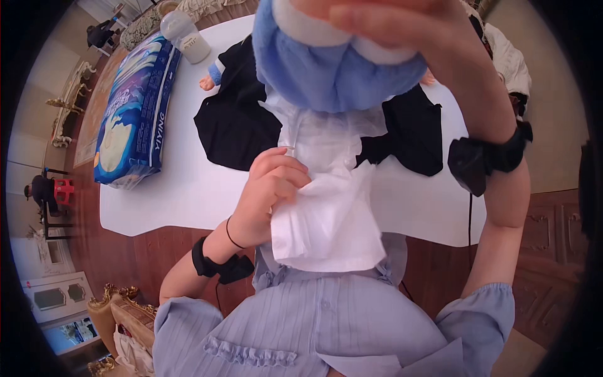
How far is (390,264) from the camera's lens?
15.69 inches

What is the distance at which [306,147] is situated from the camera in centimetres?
27.3

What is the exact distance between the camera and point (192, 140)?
12.79 inches

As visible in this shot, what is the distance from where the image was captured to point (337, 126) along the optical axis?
286 mm

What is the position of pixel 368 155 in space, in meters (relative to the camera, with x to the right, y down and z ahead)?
(0.102, -0.052, 0.278)

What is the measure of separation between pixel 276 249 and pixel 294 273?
0.744 feet

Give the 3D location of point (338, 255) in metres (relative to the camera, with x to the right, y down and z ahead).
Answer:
(0.034, 0.062, 0.172)

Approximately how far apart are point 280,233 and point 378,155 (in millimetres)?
196

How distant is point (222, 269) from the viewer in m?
0.26

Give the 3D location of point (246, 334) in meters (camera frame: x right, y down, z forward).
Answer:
(-0.068, 0.180, 0.181)

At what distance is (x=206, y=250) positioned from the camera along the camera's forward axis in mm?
240

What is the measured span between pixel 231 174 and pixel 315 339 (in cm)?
28.3

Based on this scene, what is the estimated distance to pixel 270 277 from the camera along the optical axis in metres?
0.38

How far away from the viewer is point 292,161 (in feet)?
0.70

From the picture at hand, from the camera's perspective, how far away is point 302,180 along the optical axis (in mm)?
208
